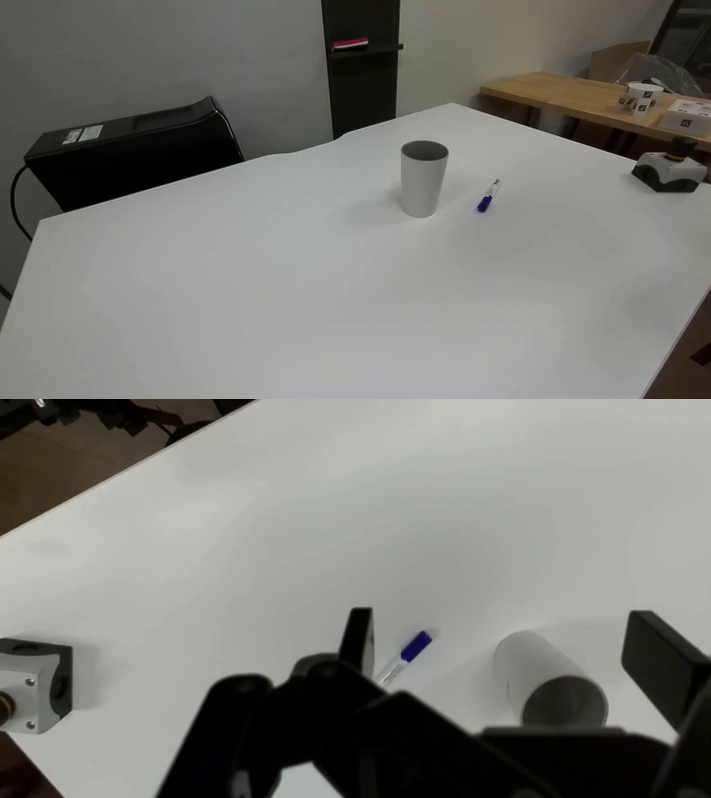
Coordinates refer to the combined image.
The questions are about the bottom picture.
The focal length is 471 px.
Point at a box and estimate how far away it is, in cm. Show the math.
Position in the image: (40, 690)
Endpoints: (36, 641), (36, 733)
Span in pixels = 733 - 641 = 92 px
Physical span ≈ 9.5 cm
Depth = focal length * physical span / span in pixels = 471 * 9.5 / 92 = 48.6 cm
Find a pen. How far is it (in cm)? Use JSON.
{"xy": [416, 647], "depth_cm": 53.1}
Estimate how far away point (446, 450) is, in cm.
49.3
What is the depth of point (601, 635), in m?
0.56
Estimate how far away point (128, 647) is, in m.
0.52
